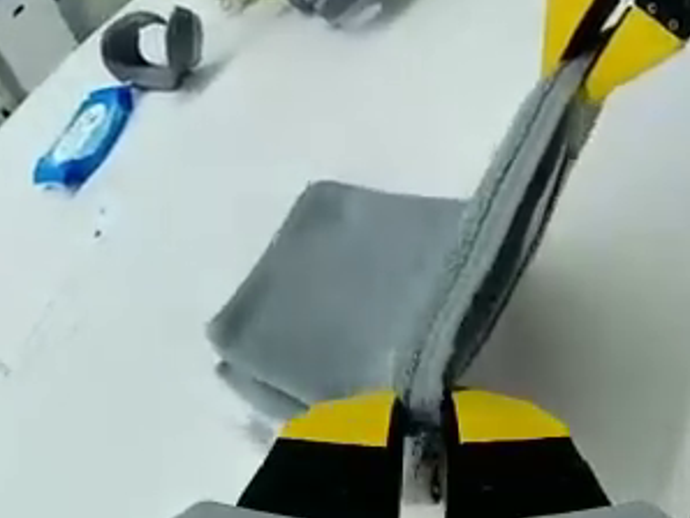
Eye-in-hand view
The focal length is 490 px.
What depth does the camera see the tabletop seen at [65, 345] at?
0.437m

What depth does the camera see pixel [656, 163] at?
0.338m

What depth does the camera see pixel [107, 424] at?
0.374m

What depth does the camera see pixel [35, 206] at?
0.599m

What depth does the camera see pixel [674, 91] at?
0.367m

